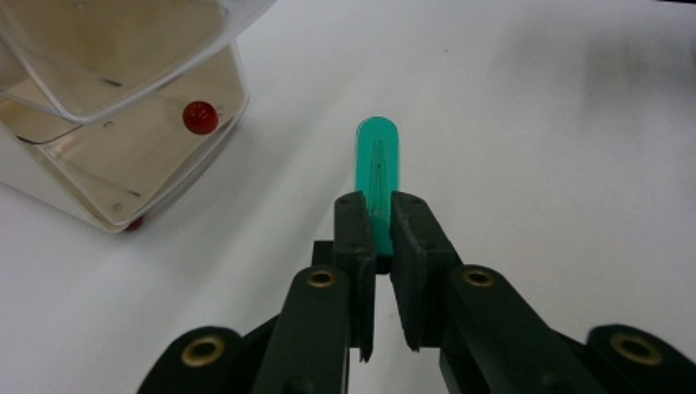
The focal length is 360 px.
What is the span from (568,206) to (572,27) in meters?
0.224

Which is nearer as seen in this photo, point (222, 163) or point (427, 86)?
point (222, 163)

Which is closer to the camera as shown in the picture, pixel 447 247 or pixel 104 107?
pixel 447 247

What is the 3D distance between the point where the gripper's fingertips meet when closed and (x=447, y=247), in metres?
0.039

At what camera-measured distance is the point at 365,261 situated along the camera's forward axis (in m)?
0.076

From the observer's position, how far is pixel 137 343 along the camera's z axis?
0.177 metres

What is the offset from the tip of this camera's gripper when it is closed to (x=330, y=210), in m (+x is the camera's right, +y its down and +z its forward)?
(-0.021, 0.001, 0.112)

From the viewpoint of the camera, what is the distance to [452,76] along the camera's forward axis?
30.4 centimetres

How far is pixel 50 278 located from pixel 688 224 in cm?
36.9

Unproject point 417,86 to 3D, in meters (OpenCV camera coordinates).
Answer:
(0.058, -0.093, 0.299)

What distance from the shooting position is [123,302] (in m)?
0.190

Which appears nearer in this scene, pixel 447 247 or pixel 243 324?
pixel 447 247

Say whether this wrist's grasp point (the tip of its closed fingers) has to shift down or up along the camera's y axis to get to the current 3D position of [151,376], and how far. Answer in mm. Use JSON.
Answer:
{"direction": "down", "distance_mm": 19}

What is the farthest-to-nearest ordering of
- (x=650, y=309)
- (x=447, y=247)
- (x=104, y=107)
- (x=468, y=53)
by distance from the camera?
(x=468, y=53)
(x=650, y=309)
(x=104, y=107)
(x=447, y=247)

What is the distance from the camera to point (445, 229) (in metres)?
0.213

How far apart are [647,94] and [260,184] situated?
306 mm

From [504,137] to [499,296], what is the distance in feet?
0.727

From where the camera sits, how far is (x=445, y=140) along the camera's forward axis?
259mm

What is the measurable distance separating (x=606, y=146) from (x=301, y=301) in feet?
0.881

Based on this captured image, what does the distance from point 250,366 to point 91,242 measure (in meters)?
0.206

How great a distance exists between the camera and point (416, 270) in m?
0.075

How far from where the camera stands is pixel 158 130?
0.763 feet

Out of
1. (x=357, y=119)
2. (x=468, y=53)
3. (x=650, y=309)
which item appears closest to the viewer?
(x=650, y=309)

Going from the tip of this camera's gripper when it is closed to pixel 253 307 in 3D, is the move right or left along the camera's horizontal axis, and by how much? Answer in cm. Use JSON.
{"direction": "left", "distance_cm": 5.9}

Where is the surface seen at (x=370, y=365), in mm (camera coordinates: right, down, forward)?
(10, 80, 169)

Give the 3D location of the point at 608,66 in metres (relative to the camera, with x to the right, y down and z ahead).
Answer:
(0.222, -0.112, 0.302)

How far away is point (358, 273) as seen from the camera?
76mm
